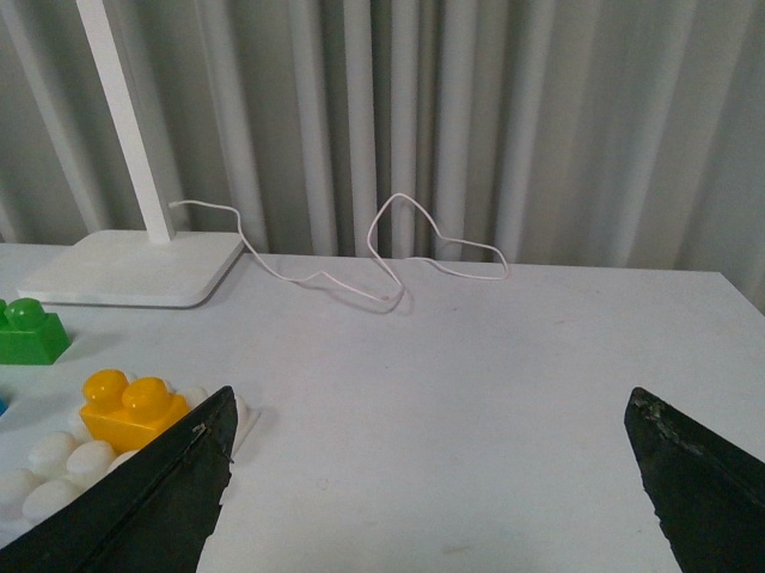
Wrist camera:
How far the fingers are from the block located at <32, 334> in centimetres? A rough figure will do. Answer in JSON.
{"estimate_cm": 43}

